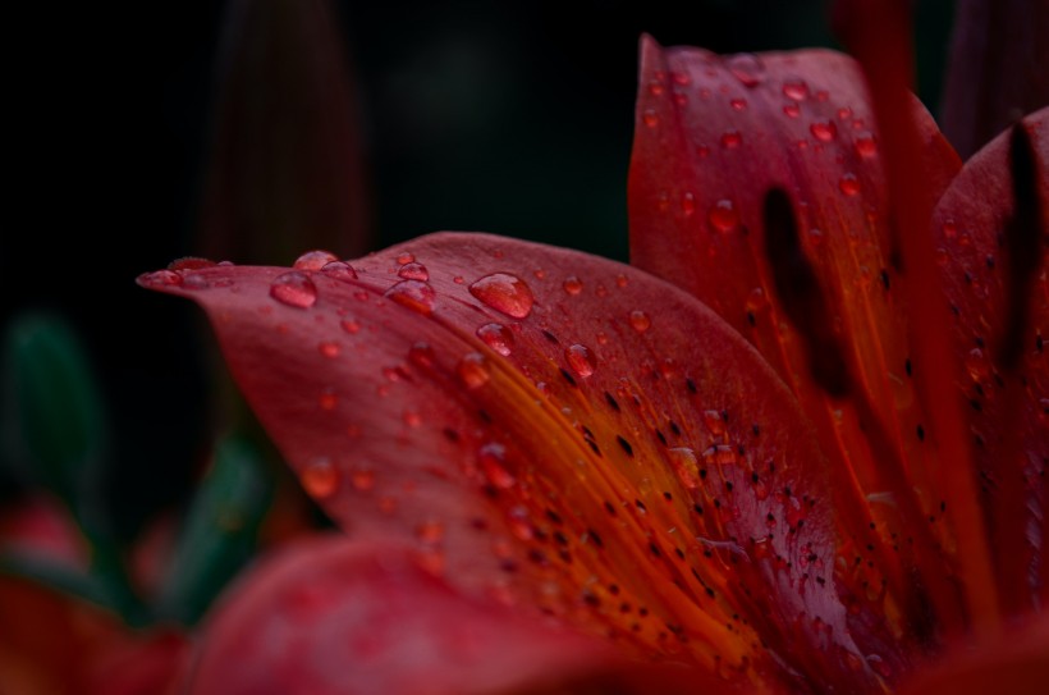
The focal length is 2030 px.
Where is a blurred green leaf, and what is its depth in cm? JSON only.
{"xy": [216, 531], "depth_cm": 25.2}
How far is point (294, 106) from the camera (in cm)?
25.9
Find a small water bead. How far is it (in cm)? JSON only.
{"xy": [504, 295], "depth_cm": 19.6}
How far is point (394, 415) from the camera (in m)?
0.174
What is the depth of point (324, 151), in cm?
26.2
